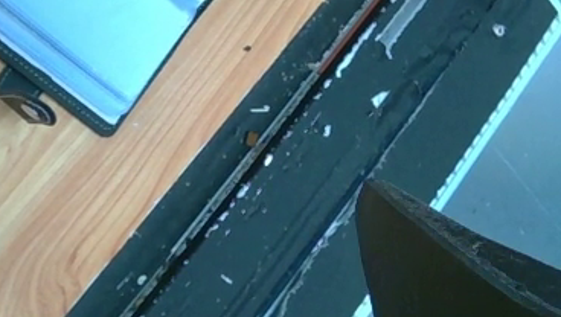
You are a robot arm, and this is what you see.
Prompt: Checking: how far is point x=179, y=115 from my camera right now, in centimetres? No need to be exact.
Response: roughly 34 cm

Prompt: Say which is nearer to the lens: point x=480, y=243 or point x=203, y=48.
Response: point x=480, y=243

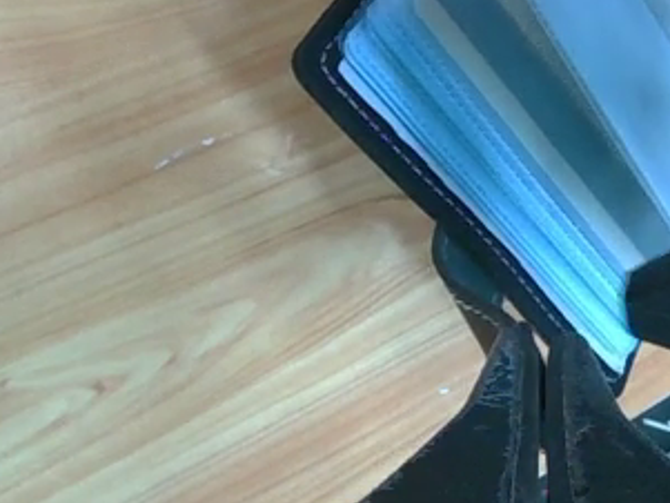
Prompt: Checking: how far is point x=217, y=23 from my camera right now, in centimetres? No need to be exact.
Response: roughly 20 cm

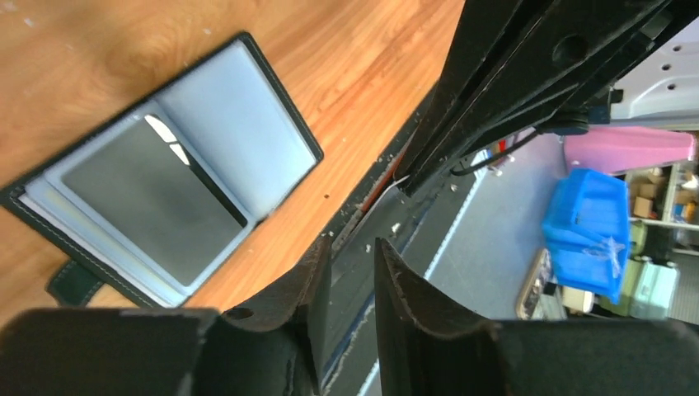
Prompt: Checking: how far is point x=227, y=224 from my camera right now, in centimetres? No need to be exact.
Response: roughly 22 cm

